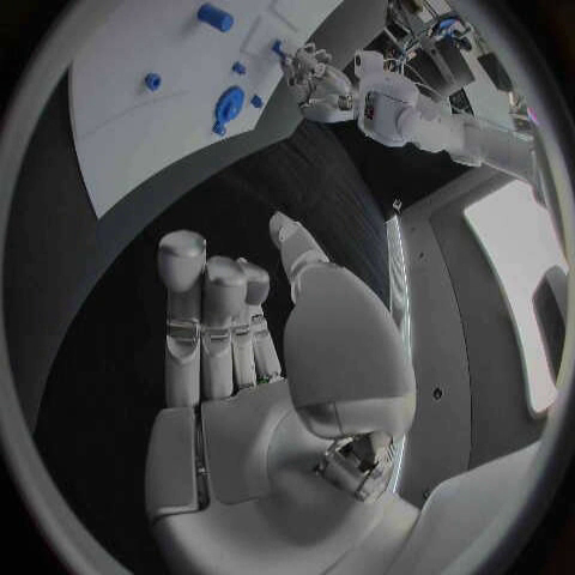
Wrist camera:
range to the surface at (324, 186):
1.46 m.
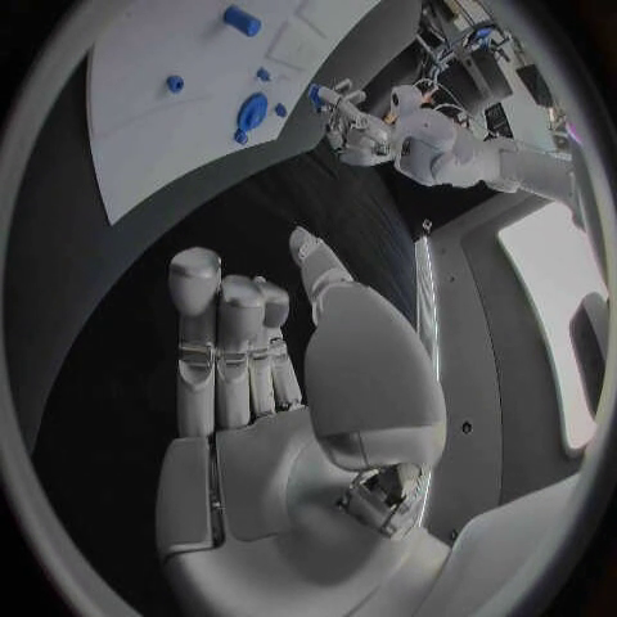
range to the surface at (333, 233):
1.19 m.
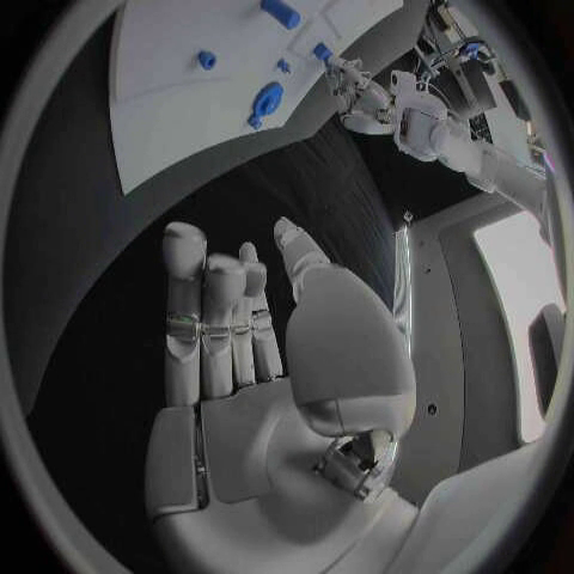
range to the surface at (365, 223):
1.68 m.
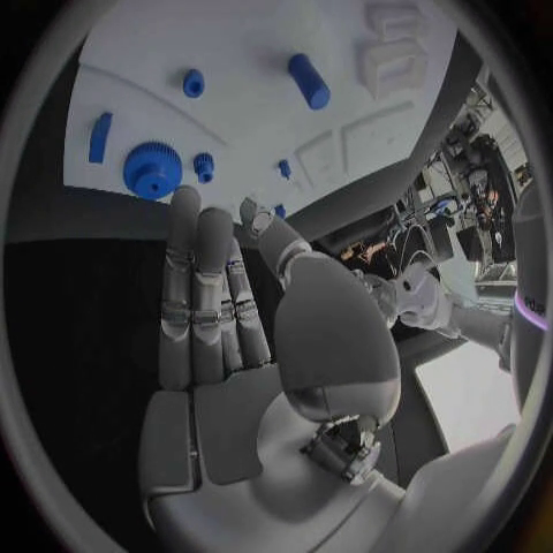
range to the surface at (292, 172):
0.21 m.
